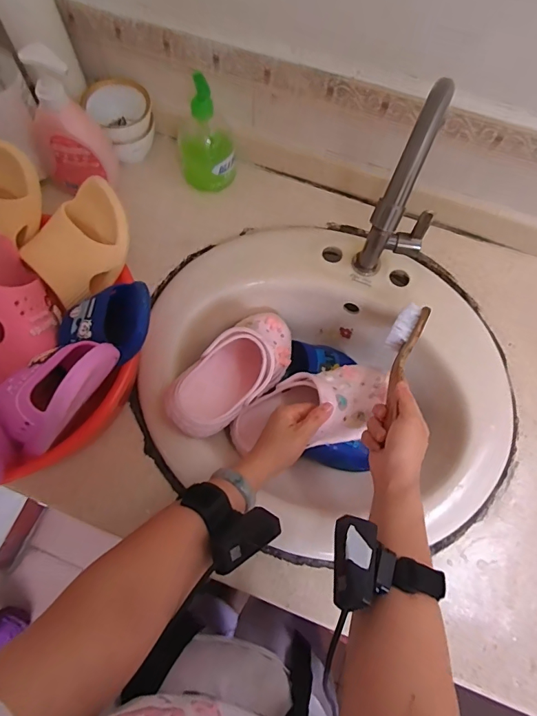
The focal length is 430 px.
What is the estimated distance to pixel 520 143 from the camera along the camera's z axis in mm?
534

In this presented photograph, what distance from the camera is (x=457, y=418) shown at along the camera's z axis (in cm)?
55.7

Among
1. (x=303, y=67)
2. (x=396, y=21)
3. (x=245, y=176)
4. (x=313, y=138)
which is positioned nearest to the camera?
(x=396, y=21)

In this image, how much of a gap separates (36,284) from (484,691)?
0.650 metres

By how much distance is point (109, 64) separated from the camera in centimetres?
65.9

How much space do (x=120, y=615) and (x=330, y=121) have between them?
62.6cm

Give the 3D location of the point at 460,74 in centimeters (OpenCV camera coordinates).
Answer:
(22.5, -33.4, 50.0)

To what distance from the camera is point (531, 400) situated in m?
0.575

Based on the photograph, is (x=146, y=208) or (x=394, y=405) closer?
(x=394, y=405)

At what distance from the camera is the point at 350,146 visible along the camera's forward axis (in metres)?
0.614

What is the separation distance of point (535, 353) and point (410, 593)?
411mm

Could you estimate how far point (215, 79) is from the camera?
610mm

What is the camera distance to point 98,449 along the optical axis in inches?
20.83

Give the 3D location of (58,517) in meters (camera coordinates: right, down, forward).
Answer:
(-0.615, 0.467, 1.249)

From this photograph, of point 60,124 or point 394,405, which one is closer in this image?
point 394,405

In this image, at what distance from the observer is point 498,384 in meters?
0.569

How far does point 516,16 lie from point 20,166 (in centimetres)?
53.8

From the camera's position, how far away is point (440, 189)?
612 millimetres

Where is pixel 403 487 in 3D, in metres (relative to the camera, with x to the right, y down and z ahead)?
(0.133, 0.129, 0.422)

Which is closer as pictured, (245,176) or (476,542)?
(476,542)

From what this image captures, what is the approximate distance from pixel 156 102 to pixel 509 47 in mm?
497

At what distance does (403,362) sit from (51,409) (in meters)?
0.381

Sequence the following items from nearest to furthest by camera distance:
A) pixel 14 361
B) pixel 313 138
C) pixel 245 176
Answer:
1. pixel 14 361
2. pixel 313 138
3. pixel 245 176
